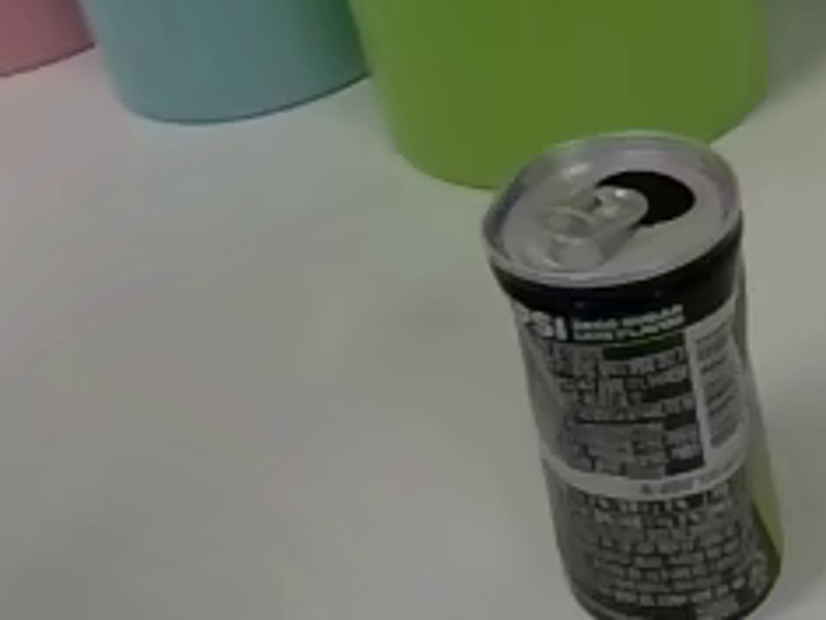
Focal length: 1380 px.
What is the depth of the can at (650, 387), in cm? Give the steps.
Physical size ≈ 4.6 cm
Edge pixels: (530, 408), (751, 371)
Apparent size = √((751 - 530)² + (408 - 371)²) = 224 px
Depth = focal length × physical size / apparent size = 1380 × 4.6 / 224 = 28.3 cm
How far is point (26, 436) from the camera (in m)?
0.42
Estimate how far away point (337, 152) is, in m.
0.54
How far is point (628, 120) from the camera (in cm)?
46.3
